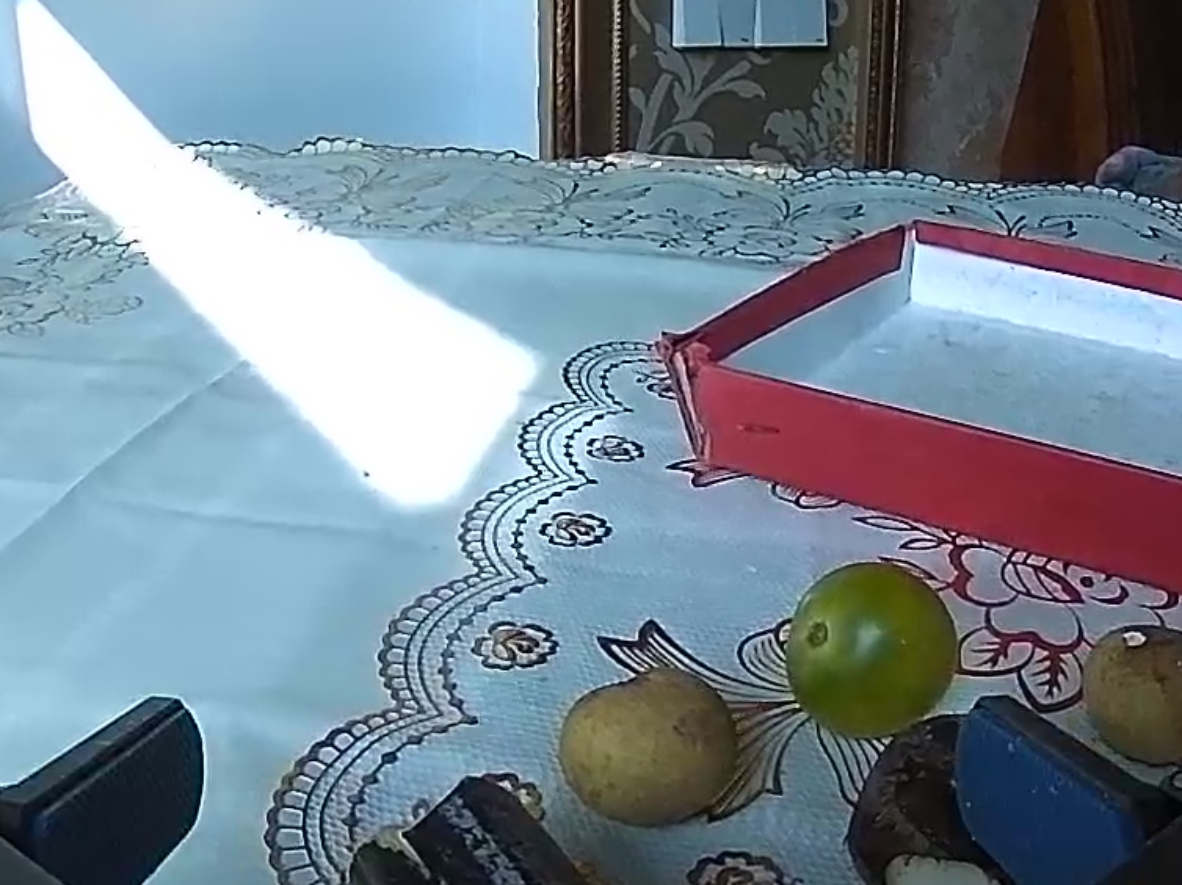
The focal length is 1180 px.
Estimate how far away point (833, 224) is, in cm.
58.7
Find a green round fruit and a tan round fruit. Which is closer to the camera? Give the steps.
Green round fruit: at (869, 639), depth ≈ 20.9 cm
Tan round fruit: at (651, 752), depth ≈ 18.7 cm
Comparison: 18.7 < 20.9
Closer to the camera: tan round fruit
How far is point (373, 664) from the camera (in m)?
0.240
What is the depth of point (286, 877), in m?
0.182
